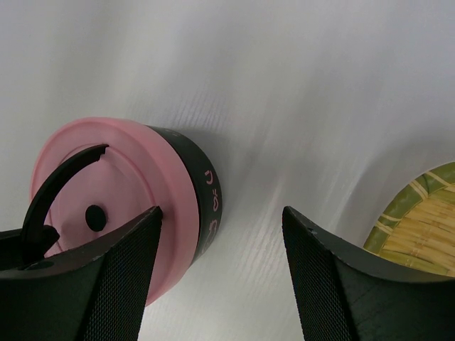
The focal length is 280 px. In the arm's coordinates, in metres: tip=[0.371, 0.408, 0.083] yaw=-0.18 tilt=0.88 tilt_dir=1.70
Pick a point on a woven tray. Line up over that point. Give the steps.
Woven tray: pixel (419, 212)
Going straight down, the gripper lands at: (250, 196)
Error right in the image ≈ 0.103 m
Error up in the image ≈ -0.001 m
Image right, in the arm's axes = (cos(yaw), sin(yaw)) = (cos(-0.18), sin(-0.18)) = (0.984, -0.179)
Image up, in the arm's axes = (-sin(yaw), cos(yaw)) = (0.179, 0.984)
Move = error right * image right + error up * image up = 0.103 * (0.984, -0.179) + (-0.001) * (0.179, 0.984) = (0.101, -0.019) m
New position = tip + move = (0.371, 0.408) + (0.101, -0.019) = (0.472, 0.389) m
Distance to move = sqrt(0.101^2 + (-0.019)^2) = 0.103 m
Already lined up (within 0.02 m)? 0.103 >= 0.02, so no
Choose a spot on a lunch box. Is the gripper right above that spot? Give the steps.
Lunch box: pixel (207, 190)
Going straight down, the gripper lands at: (250, 196)
Error right in the image ≈ -0.020 m
Error up in the image ≈ 0.006 m
Image right, in the arm's axes = (cos(yaw), sin(yaw)) = (cos(-0.18), sin(-0.18)) = (0.984, -0.179)
Image up, in the arm's axes = (-sin(yaw), cos(yaw)) = (0.179, 0.984)
Move = error right * image right + error up * image up = -0.020 * (0.984, -0.179) + 0.006 * (0.179, 0.984) = (-0.019, 0.009) m
New position = tip + move = (0.371, 0.408) + (-0.019, 0.009) = (0.352, 0.417) m
Distance to move = sqrt((-0.019)^2 + 0.009^2) = 0.021 m
Lined up (within 0.02 m)? 0.021 >= 0.02, so no
